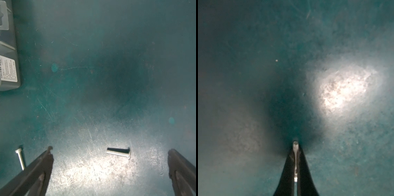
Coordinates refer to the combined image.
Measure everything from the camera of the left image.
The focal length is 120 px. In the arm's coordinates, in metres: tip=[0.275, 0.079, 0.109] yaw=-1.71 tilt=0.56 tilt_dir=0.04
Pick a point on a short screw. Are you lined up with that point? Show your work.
Short screw: at (118, 152)
Going straight down, the gripper lands at: (114, 127)
Error right in the picture ≈ 0.006 m
Error up in the picture ≈ -0.037 m
Picture right, in the arm's axes = (cos(yaw), sin(yaw)) = (cos(-1.71), sin(-1.71)) = (-0.139, -0.990)
Picture up, in the arm's axes = (-sin(yaw), cos(yaw)) = (0.990, -0.139)
Move = error right · picture right + error up · picture up = 0.006 · (-0.139, -0.990) + (-0.037) · (0.990, -0.139) = (-0.037, -0.001) m
Goal = tip + move = (0.275, 0.079) + (-0.037, -0.001) = (0.238, 0.078) m
Length of the move = √((-0.037)² + (-0.001)²) = 0.037 m
Lined up (within 0.02 m)? 0.037 ≥ 0.02, so no
